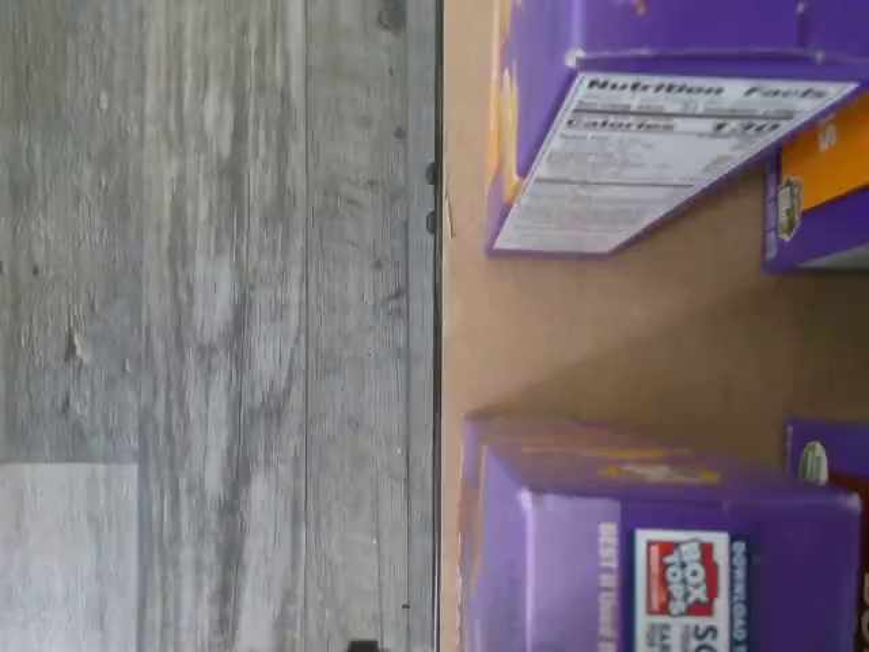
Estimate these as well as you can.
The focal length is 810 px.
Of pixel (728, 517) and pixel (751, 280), pixel (751, 280) is lower.
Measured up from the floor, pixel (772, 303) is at seven centimetres.
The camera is thirty-eight centimetres above the floor.
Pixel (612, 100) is twenty-five centimetres above the floor.
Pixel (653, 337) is seven centimetres above the floor.
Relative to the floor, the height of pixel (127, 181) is zero centimetres.
